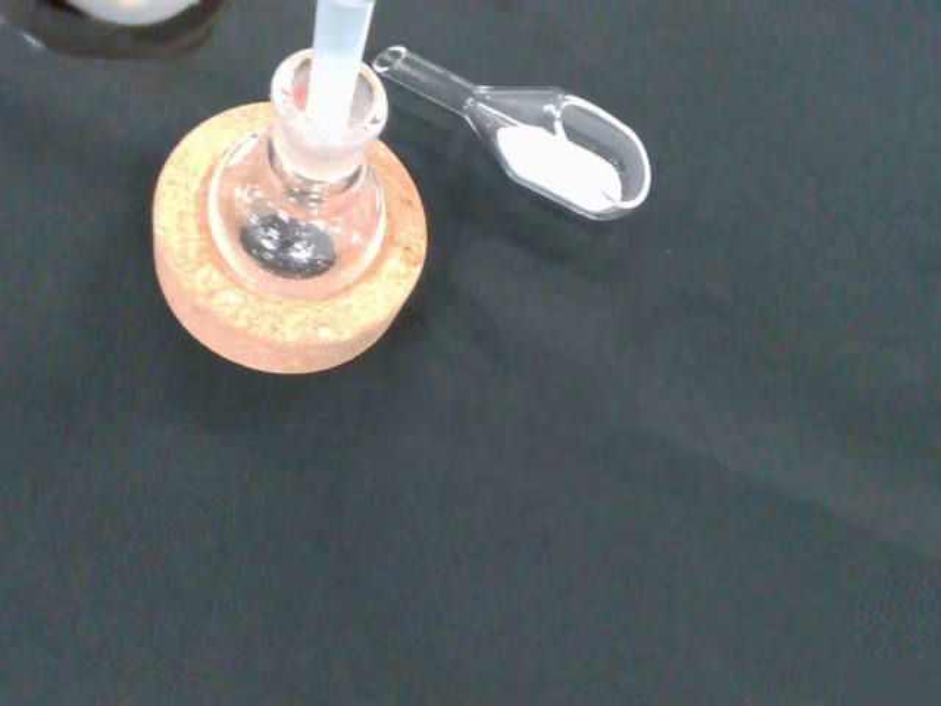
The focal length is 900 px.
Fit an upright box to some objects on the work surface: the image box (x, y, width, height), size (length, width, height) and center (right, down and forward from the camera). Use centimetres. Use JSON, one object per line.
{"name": "glass weighing scoop", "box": [372, 47, 279, 174], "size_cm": [10.4, 3.1, 2.5], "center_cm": [1.5, -7.7, 31.9]}

